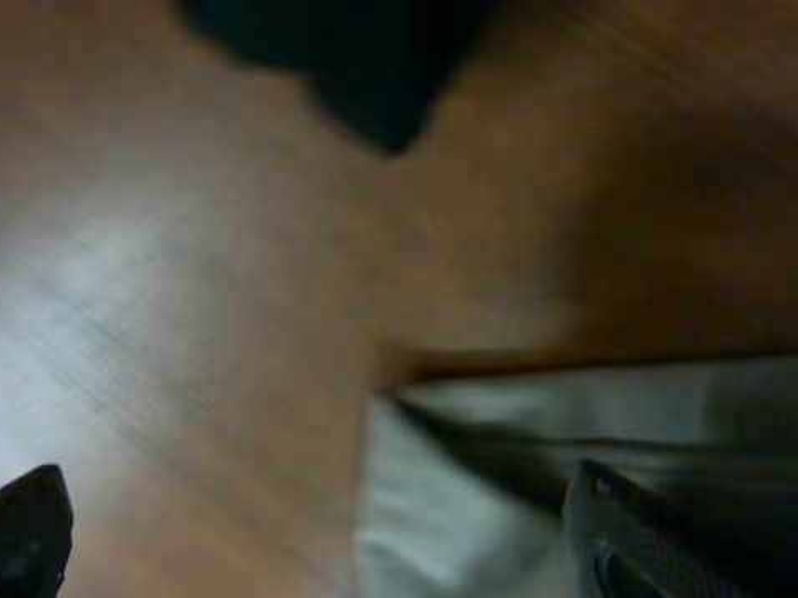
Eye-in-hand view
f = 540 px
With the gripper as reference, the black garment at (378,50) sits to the right.
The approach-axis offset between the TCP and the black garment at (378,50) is 0.049 metres.
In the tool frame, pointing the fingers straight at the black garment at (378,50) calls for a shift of 0.012 metres right and 0.070 metres up.
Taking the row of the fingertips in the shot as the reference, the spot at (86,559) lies below it.
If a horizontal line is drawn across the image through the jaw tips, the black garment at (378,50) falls above it.
